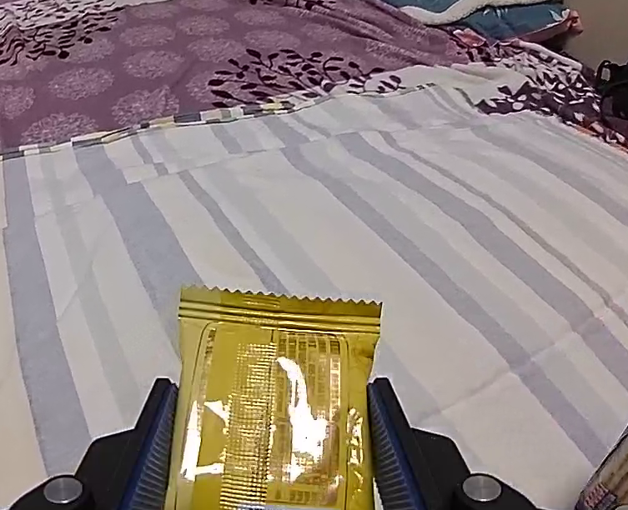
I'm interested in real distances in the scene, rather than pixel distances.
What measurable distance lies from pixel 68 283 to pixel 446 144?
0.378 m

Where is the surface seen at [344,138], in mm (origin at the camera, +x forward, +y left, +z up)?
(491, -31, 113)

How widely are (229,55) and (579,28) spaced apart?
0.935 m

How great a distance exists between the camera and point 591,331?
30.8cm

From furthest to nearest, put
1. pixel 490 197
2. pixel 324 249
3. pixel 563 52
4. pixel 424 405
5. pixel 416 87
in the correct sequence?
pixel 563 52 > pixel 416 87 > pixel 490 197 > pixel 324 249 > pixel 424 405

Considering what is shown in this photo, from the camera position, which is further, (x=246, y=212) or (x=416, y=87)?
(x=416, y=87)

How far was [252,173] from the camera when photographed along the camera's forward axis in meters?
0.420

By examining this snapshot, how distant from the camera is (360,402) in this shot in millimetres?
117

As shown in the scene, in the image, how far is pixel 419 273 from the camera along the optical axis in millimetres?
335

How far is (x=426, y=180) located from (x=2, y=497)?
0.388 metres

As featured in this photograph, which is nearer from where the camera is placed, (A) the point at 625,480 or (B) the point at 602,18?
(A) the point at 625,480

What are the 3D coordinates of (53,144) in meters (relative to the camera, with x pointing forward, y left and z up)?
(0.523, 0.293, 0.128)

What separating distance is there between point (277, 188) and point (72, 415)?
0.237 metres

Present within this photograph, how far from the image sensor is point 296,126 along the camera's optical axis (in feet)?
2.034

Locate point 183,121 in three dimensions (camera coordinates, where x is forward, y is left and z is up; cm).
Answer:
(58.9, 15.5, 16.2)

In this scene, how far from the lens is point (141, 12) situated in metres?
0.886

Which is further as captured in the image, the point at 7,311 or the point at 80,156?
the point at 80,156

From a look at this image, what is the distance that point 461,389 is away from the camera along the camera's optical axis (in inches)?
10.47

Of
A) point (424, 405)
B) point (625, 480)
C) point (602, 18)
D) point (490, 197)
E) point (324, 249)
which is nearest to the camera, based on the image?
point (625, 480)

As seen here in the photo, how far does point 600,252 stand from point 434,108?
403mm

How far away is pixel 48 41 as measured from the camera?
75.8 cm

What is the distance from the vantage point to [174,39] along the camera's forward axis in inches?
31.24

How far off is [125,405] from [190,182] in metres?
0.214
